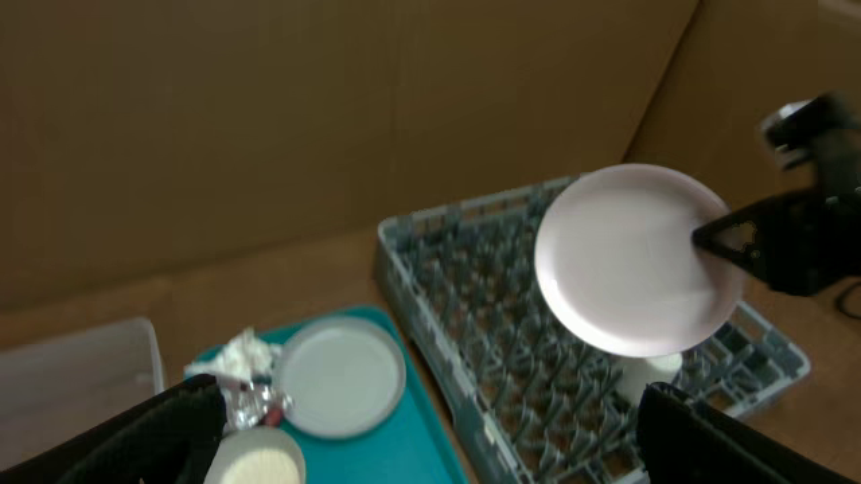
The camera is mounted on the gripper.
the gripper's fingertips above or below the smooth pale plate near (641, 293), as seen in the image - below
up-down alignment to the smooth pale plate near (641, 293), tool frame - down 16.3 cm
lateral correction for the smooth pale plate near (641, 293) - right
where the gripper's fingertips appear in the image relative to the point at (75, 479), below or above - above
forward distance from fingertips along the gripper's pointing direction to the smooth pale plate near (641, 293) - 29.6 cm
